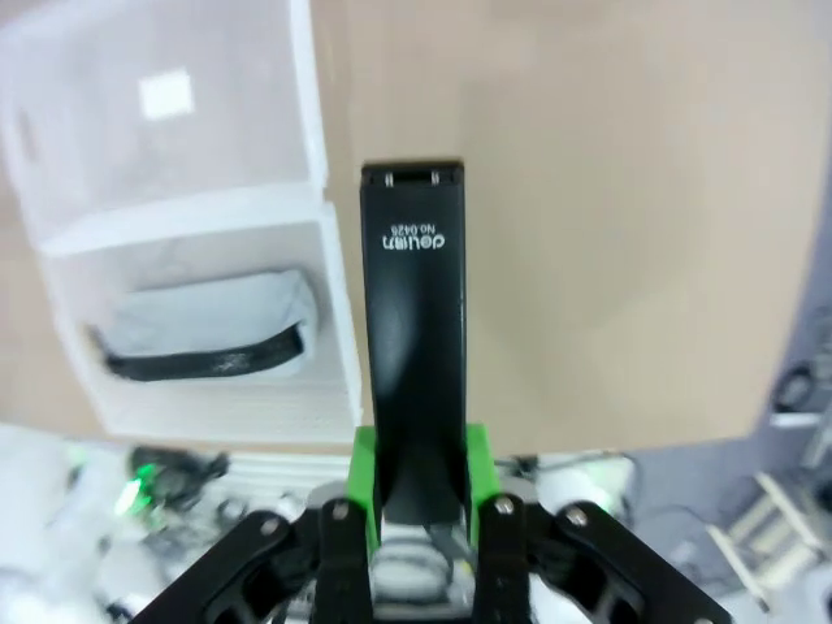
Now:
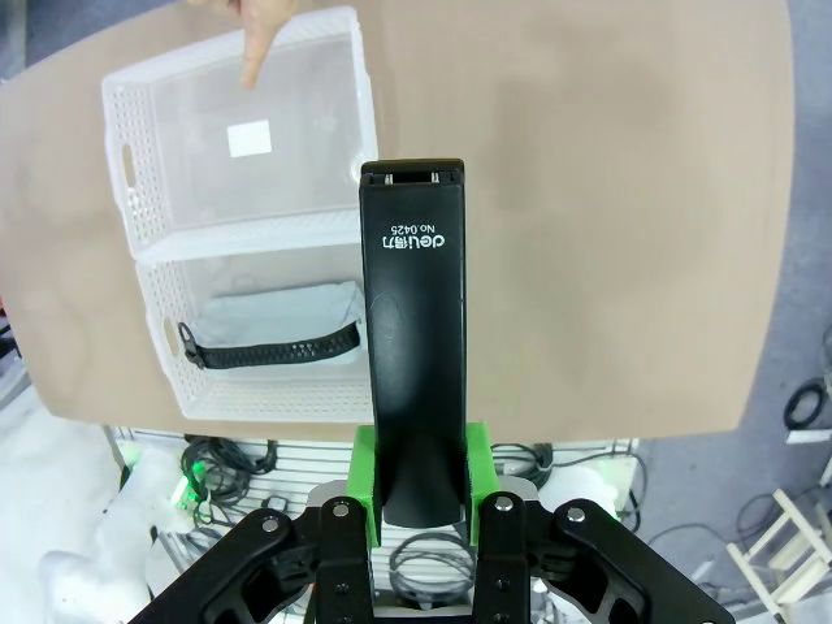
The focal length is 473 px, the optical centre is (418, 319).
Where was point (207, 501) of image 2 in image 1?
[160, 506]
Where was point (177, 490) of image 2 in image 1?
[124, 497]
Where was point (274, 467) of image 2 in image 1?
[228, 470]
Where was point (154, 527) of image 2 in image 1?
[104, 537]
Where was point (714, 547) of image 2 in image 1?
[694, 529]
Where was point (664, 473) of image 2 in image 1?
[646, 455]
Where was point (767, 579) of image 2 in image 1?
[748, 560]
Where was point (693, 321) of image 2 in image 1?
[711, 318]
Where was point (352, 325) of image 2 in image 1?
[294, 328]
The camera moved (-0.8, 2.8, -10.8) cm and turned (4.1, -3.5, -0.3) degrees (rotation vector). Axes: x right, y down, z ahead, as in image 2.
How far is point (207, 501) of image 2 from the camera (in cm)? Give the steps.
Match in image 1: (160, 506)
Lens distortion: too large to triangulate
Depth ≈ 83.7 cm
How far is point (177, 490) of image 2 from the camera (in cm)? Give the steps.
Match in image 1: (124, 497)
Lens distortion: too large to triangulate
Depth ≈ 81.4 cm
